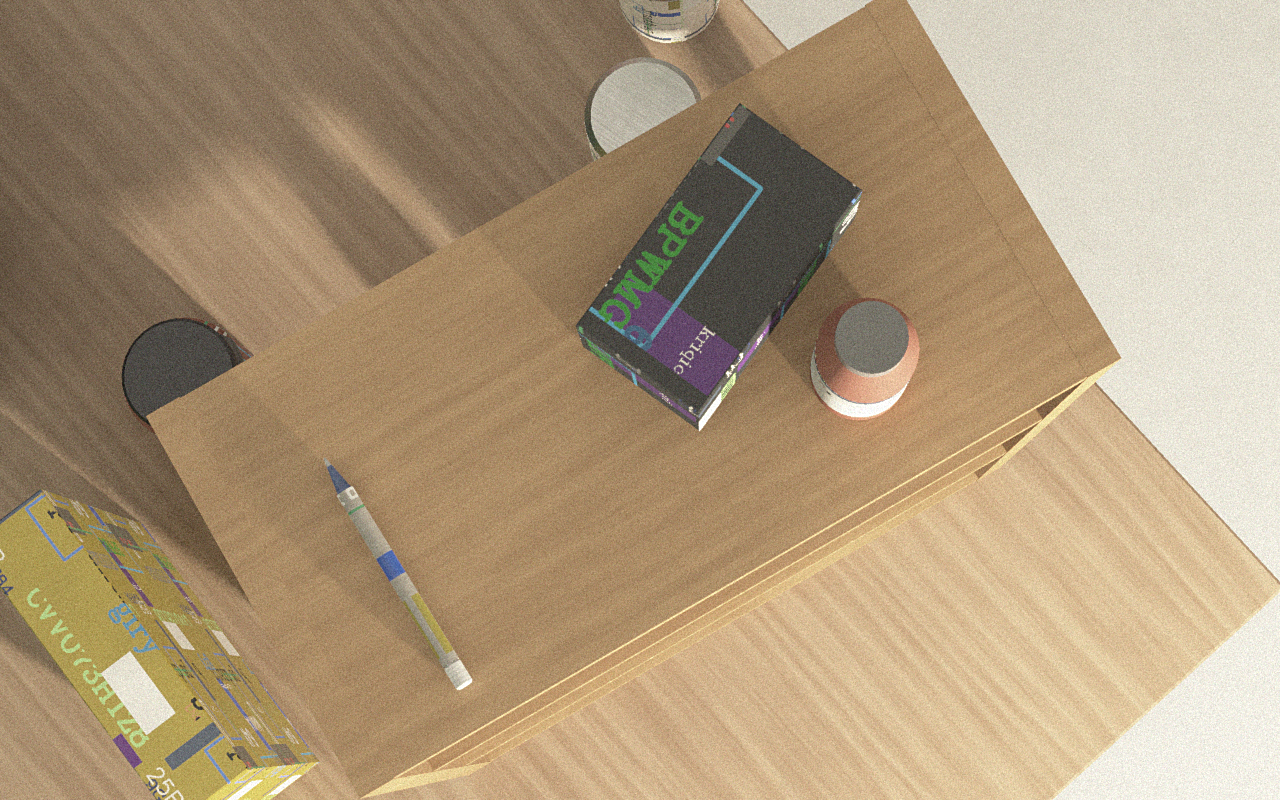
Query: quick check: the spot at pixel (28, 481) or the box @ (719, 266) closer to cam?
Result: The box @ (719, 266)
Query: Who's closer to the camera, the spot at pixel (1059, 62) or the bottle @ (863, 358)?
Result: The bottle @ (863, 358)
Query: The pen @ (399, 580) — depth? In cm, please. A rough figure will do. Write numbers in words.
Result: One hundred thirty-two centimetres
Query: Tell me how far into the scene the spot at pixel (690, 93) sits, measured from the camera. In cm, please. A rough figure will do. Write numbers in words.
Result: One hundred eighty-three centimetres
Query: How far away does the spot at pixel (171, 586) sit from the point where this was shot? In cm, please. A rough figure will do. Write numbers in words.
Result: One hundred eighty-four centimetres
Query: From where the camera stands, is the spot at pixel (1124, 78) or the spot at pixel (867, 372) closer?
Result: The spot at pixel (867, 372)
